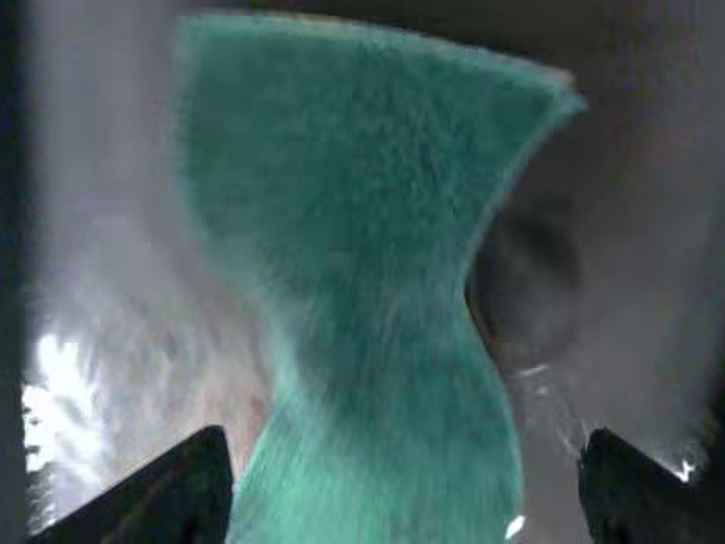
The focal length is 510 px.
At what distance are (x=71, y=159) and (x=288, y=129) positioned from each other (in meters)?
0.054

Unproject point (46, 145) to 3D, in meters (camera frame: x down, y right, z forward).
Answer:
(-0.030, -0.074, 0.125)

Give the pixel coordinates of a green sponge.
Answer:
(370, 305)

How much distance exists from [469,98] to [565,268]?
0.045 metres

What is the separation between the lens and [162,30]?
4.54 inches

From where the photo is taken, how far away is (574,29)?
0.337 feet

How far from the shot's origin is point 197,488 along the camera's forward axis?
0.086 metres

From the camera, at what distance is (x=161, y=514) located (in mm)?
74

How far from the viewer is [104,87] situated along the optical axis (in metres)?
0.120

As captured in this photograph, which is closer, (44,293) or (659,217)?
(659,217)

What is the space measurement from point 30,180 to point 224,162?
0.152 feet

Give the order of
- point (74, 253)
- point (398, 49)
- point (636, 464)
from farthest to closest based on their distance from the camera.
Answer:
point (74, 253)
point (398, 49)
point (636, 464)

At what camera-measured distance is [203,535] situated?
0.089 m

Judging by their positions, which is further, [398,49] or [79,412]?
[79,412]

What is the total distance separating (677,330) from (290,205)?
0.097 meters

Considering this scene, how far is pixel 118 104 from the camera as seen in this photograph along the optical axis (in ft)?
0.397

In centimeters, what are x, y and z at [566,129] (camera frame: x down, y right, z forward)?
(-3.1, 4.5, 10.8)

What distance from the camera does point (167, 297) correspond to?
13.3 centimetres
